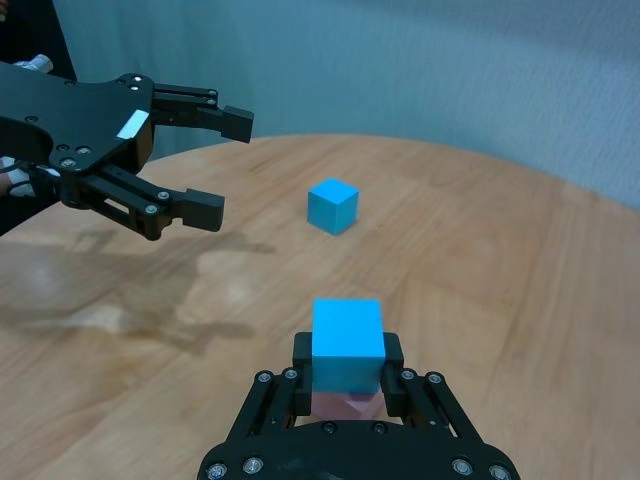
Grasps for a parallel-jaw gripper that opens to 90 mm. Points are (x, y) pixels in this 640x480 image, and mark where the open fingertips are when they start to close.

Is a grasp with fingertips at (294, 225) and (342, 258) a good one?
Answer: No

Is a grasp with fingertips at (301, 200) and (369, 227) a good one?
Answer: Yes

